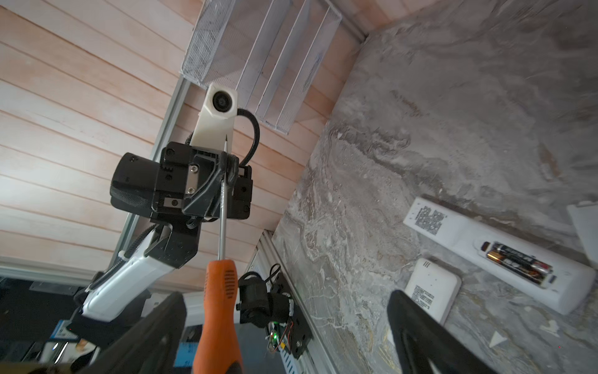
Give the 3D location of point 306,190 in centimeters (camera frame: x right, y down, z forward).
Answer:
(6.5, 2.0, 66.2)

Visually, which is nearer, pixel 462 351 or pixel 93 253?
pixel 462 351

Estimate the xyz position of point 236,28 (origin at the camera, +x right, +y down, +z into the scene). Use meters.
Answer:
(-0.133, -0.397, 0.571)

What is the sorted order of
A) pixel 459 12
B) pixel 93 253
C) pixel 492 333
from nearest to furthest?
pixel 492 333 → pixel 459 12 → pixel 93 253

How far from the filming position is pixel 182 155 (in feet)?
0.70

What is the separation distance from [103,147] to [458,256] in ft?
2.65

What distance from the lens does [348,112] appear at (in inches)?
24.13

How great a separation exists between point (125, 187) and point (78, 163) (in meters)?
0.47

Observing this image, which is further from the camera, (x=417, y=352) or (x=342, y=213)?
(x=342, y=213)

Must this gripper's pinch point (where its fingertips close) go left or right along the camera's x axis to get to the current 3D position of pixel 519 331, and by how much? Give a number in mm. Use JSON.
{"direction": "right", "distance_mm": 254}

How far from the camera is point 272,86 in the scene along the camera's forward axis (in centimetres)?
58.8

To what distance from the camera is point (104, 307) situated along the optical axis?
34.9 cm

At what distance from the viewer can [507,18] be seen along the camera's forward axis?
33.6 centimetres

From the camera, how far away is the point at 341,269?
0.45 meters

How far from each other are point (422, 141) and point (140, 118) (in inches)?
27.17

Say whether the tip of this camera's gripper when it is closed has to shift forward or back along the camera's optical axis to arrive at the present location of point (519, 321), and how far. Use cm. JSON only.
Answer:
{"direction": "forward", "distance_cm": 13.2}

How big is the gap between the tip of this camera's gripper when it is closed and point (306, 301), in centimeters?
46.5

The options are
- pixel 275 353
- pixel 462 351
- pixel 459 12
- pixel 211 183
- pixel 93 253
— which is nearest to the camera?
pixel 462 351

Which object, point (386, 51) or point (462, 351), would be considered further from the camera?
point (386, 51)

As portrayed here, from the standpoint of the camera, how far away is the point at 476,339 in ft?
0.82

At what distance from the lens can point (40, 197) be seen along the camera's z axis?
0.55 meters

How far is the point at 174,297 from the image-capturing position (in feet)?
0.28

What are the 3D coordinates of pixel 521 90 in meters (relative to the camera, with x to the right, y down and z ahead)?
(0.330, -0.122, 0.292)

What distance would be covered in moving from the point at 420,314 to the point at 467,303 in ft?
0.93

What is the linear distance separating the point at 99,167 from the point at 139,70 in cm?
27.0

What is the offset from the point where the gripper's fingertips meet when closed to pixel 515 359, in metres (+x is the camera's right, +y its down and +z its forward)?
(0.245, 0.123, 0.127)

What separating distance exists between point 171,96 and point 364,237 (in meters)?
0.58
